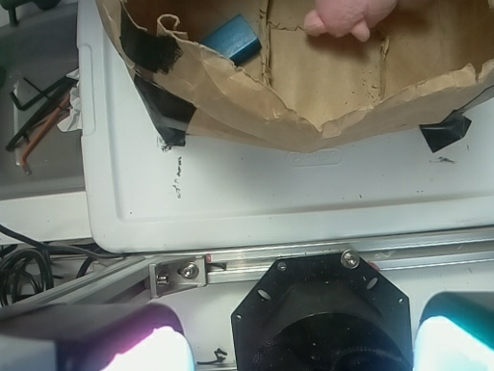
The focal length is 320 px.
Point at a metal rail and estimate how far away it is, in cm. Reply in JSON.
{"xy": [251, 264], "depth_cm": 29.8}
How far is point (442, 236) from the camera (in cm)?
28.9
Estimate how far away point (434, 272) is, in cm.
29.2
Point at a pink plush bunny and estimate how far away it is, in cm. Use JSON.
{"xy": [358, 6], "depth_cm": 25.0}
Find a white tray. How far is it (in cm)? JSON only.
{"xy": [288, 198], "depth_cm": 29.3}
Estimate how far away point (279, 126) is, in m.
0.170
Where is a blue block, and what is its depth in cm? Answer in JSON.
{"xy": [232, 37], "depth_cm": 27.3}
